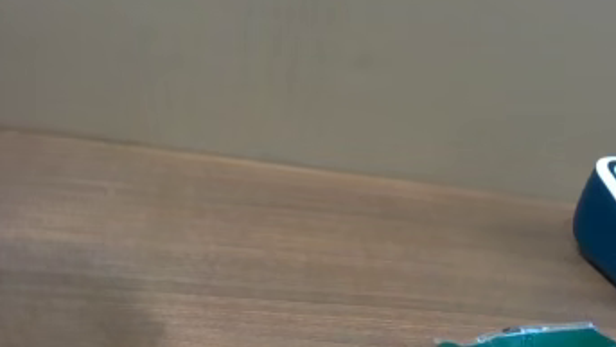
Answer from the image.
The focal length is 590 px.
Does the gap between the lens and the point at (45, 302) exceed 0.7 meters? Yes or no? no
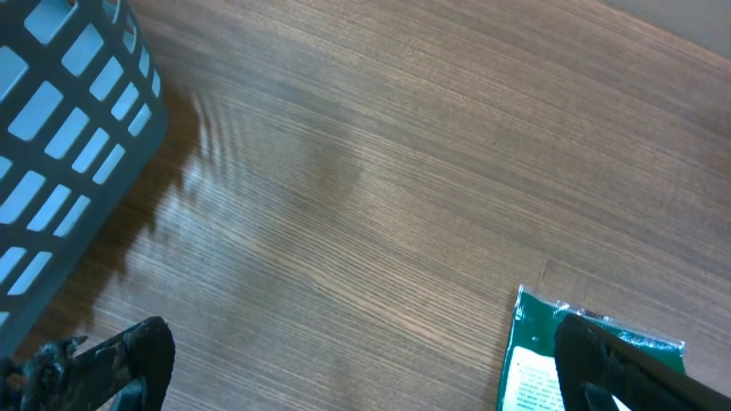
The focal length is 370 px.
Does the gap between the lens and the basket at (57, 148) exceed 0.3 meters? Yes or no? no
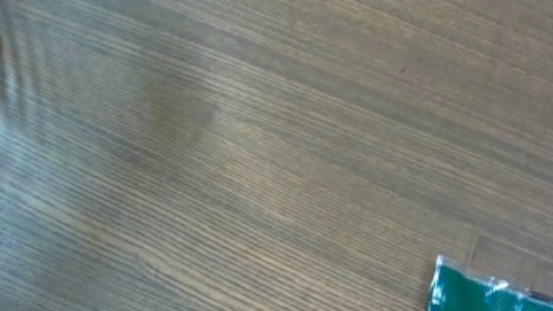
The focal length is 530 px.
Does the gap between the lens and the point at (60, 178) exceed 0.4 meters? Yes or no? no
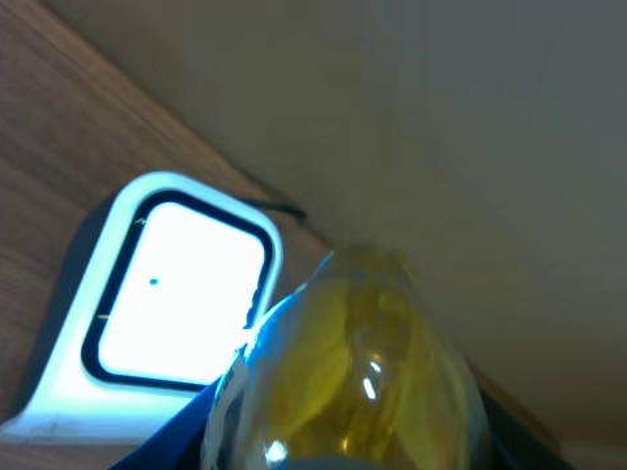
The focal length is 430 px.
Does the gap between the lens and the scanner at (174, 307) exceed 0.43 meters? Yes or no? no
